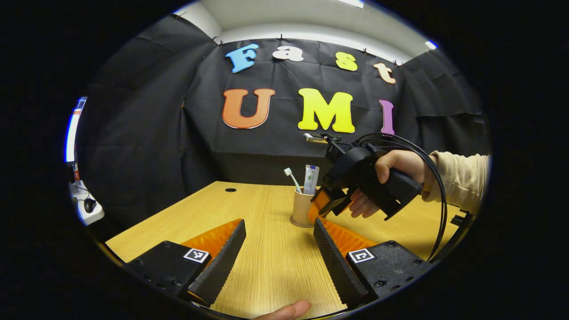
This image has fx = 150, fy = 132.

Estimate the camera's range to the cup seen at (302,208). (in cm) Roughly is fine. Along the camera's viewing axis, the cup seen at (302,208) is 32 centimeters out.
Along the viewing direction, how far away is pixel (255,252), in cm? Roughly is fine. The camera is separated from pixel (255,252) by 21 centimeters.
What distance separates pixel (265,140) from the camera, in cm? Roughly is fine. Pixel (265,140) is at a depth of 70 centimeters.
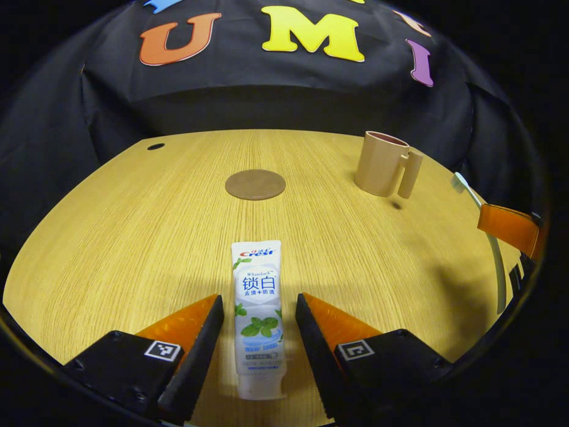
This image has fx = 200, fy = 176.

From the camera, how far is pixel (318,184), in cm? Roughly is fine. The estimated depth of pixel (318,184) from the camera is 31 centimeters.
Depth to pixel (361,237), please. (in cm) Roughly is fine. Pixel (361,237) is at a depth of 22 centimeters.
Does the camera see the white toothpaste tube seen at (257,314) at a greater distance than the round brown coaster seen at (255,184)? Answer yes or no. no
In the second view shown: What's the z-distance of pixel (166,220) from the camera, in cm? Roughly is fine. The camera sees pixel (166,220) at a depth of 21 centimeters.
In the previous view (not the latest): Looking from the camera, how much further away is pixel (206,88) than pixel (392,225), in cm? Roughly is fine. The depth of pixel (206,88) exceeds that of pixel (392,225) by 35 centimeters.
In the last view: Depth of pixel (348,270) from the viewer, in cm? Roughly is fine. Pixel (348,270) lies at roughly 18 centimeters from the camera.
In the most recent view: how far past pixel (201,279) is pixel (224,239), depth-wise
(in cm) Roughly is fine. Depth-wise, pixel (224,239) exceeds pixel (201,279) by 4 centimeters.
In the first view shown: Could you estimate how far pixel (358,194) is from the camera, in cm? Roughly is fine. Pixel (358,194) has a depth from the camera of 23 centimeters.
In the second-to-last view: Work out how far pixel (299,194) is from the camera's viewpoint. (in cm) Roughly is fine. Pixel (299,194) is at a depth of 33 centimeters.
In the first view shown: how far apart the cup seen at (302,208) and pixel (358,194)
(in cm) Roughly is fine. The cup seen at (302,208) and pixel (358,194) are 15 centimeters apart.
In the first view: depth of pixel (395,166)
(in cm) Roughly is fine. Pixel (395,166) appears at a camera distance of 16 centimeters.
